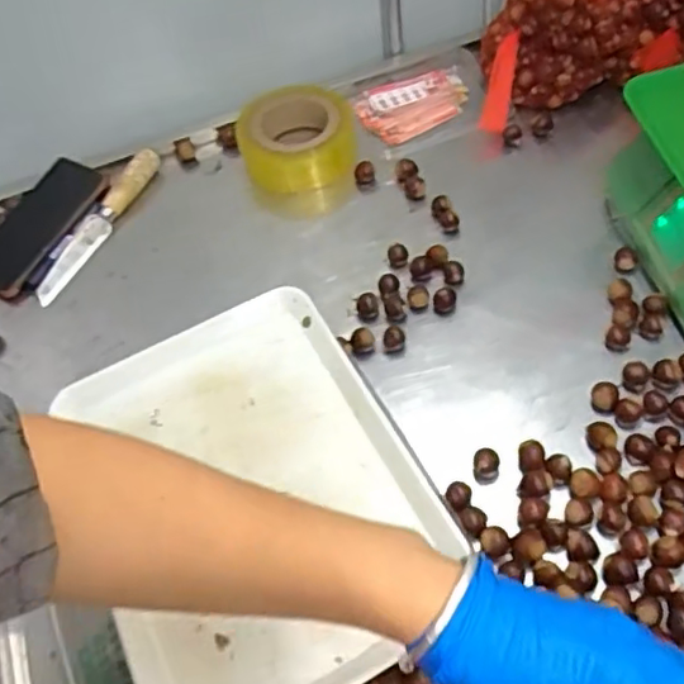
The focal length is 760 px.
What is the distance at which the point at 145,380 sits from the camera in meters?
0.578

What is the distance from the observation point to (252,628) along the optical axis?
48.3cm

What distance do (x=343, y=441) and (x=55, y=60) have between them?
0.563m

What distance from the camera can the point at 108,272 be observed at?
0.765m

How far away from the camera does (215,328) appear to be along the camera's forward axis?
0.596 m

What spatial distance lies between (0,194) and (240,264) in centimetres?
27.6

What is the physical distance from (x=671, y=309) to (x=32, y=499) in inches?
21.23

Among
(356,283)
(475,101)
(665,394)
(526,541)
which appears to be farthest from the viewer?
(475,101)

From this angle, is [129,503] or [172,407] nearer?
[129,503]

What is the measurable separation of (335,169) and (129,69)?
10.85 inches

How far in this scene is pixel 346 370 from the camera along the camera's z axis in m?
0.569

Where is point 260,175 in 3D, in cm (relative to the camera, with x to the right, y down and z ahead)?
(-8.6, -17.7, 79.6)

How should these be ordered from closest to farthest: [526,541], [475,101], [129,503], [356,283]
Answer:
[129,503], [526,541], [356,283], [475,101]

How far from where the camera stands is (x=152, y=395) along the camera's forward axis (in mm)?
575

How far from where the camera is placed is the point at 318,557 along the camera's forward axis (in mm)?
354

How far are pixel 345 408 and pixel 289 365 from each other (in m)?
0.058

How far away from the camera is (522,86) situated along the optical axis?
805 mm

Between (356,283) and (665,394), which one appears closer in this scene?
(665,394)

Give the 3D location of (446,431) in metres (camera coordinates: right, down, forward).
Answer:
(0.087, 0.073, 0.636)

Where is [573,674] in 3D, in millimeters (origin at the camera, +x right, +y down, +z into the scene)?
(100, 142, 335)

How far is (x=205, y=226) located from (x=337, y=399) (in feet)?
1.024

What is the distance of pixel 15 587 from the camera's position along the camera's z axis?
1.098 ft

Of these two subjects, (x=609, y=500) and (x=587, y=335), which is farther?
(x=587, y=335)
